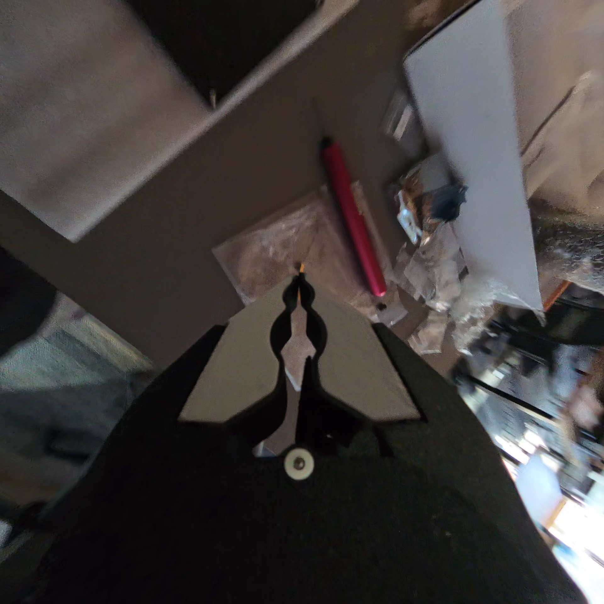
Q: Which one is more in the foreground, the surface at (x=485, y=214) or the surface at (x=62, y=286)?
A: the surface at (x=62, y=286)
Q: Which one is more in the foreground, the surface at (x=503, y=418) or the surface at (x=15, y=160)?
A: the surface at (x=15, y=160)
Q: Which one is more in the foreground, the surface at (x=225, y=392) or the surface at (x=18, y=18)?
A: the surface at (x=225, y=392)
Q: How far is the surface at (x=503, y=418) from the surface at (x=15, y=160)?
A: 387.1 centimetres
Q: Compute the depth of the surface at (x=538, y=314) in camera coordinates.
A: 33.3 centimetres
